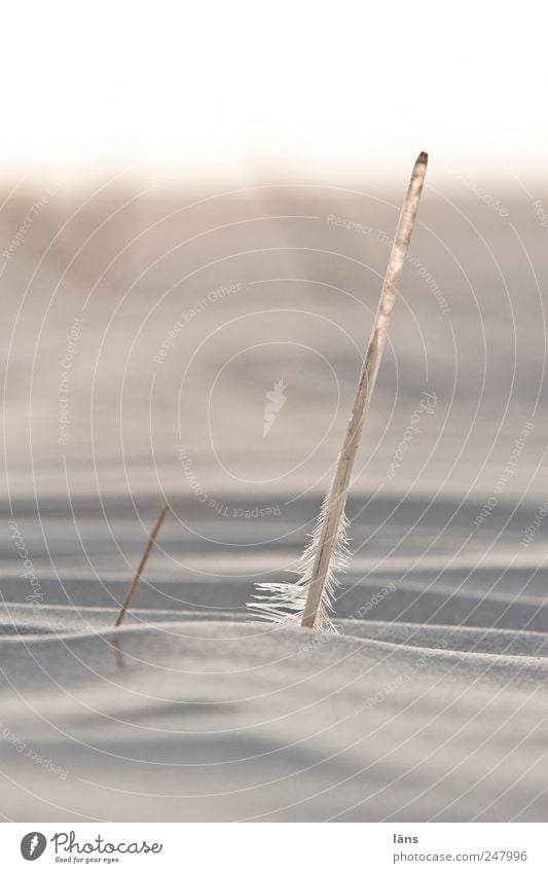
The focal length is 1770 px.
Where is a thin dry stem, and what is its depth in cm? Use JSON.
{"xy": [142, 564], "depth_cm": 38.0}
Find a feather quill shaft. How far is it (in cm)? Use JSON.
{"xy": [331, 514], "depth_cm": 36.7}
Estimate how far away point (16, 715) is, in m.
0.360
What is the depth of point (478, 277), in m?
0.403
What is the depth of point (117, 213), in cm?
39.9
